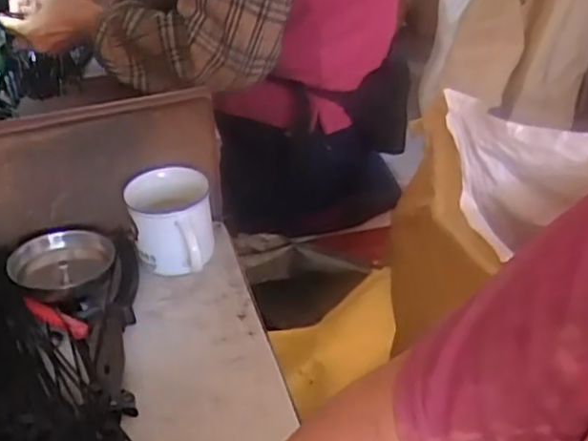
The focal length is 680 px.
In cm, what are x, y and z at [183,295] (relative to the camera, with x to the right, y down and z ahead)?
(-8.3, 5.6, 50.3)

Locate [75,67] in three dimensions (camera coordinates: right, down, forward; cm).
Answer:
(-29.6, -20.7, 90.2)

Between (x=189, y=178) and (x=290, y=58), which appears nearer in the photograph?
(x=189, y=178)

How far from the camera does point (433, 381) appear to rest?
29.4 centimetres

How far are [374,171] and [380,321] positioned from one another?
0.342 m

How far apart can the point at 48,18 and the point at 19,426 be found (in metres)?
0.596

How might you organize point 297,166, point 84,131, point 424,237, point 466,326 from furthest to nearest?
point 297,166, point 424,237, point 84,131, point 466,326

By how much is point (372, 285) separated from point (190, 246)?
277 millimetres

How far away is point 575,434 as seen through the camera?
260mm

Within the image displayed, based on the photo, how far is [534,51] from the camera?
6.636ft

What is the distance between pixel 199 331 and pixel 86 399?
0.100m

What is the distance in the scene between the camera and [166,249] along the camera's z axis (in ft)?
1.658

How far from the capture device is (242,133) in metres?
0.826

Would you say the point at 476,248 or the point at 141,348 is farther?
the point at 476,248

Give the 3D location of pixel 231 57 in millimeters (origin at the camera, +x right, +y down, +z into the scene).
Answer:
(-70, -178, 745)

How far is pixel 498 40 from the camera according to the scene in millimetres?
1899

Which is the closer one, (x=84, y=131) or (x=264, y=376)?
(x=264, y=376)

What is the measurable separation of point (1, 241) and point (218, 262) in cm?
17.9

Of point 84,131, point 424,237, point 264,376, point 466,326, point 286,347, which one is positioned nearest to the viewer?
point 466,326

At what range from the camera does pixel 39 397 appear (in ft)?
1.334

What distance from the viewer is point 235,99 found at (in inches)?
31.20

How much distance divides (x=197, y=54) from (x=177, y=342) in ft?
1.194

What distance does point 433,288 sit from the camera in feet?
2.712
